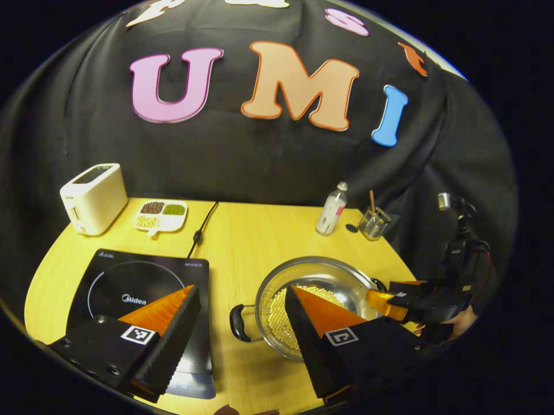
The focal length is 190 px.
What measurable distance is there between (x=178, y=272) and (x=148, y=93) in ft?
1.75

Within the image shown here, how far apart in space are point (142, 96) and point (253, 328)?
27.13 inches

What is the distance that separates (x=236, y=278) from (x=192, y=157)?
1.310ft

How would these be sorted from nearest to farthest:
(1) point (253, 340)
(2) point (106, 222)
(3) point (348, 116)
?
1. (1) point (253, 340)
2. (2) point (106, 222)
3. (3) point (348, 116)

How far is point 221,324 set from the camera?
0.26 meters

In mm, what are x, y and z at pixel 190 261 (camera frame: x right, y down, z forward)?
(-168, 124, 321)

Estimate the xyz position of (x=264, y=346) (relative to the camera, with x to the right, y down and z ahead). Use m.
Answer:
(-0.006, 0.272, 0.233)

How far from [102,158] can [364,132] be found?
0.90 metres

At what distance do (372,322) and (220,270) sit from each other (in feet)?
1.17

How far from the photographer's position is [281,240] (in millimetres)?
509

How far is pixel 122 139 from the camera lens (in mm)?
380

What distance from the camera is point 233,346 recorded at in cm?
22.0

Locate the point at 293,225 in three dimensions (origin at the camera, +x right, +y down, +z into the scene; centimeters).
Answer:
(5.3, 6.5, 58.3)

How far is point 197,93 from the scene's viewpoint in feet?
1.19

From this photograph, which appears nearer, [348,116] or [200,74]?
[200,74]

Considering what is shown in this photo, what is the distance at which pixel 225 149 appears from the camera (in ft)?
1.63

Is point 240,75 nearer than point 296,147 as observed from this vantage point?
Yes

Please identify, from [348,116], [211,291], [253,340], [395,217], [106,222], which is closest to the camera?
[253,340]

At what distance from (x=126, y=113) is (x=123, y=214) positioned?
36.4cm

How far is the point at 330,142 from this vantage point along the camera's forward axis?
541mm

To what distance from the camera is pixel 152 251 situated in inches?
14.01

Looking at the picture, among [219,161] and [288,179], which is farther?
[288,179]

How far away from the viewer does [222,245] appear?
1.437ft
